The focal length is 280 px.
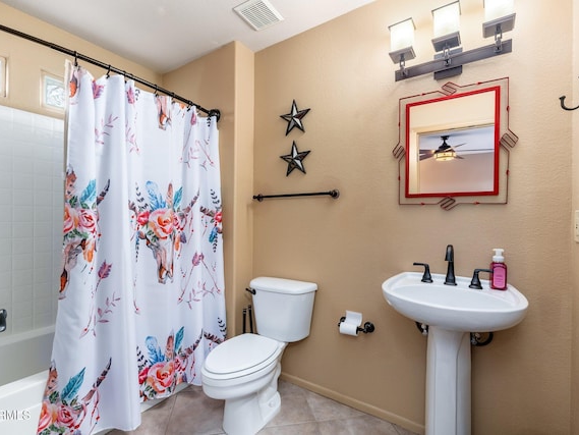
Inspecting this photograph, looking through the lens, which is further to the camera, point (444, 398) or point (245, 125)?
point (245, 125)

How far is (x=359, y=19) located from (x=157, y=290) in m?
2.06

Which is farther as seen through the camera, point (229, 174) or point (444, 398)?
point (229, 174)

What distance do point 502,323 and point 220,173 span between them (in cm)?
179

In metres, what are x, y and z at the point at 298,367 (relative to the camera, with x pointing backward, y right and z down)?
(-1.95, 0.06, 1.05)

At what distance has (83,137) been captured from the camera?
1.31m

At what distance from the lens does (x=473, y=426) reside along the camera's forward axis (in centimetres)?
140

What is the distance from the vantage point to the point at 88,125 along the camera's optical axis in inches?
52.1

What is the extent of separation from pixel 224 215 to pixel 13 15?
1746 millimetres

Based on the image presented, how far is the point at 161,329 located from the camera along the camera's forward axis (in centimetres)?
166

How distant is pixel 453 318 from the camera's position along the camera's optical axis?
106 centimetres

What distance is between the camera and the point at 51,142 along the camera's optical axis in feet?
6.37

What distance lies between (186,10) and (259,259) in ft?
5.61

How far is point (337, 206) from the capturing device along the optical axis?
1.79m

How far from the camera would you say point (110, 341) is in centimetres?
138

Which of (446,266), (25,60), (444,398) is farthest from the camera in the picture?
(25,60)

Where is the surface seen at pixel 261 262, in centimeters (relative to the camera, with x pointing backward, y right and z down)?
(-212, -22, 34)

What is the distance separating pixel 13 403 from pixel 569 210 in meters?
2.50

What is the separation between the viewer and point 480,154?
4.53 ft

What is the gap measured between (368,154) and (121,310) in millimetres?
1603

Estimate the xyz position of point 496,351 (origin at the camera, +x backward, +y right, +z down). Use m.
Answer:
(-1.35, 0.99, 0.64)

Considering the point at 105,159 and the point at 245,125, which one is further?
the point at 245,125

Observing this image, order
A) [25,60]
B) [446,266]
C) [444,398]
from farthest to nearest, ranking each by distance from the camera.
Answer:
1. [25,60]
2. [446,266]
3. [444,398]
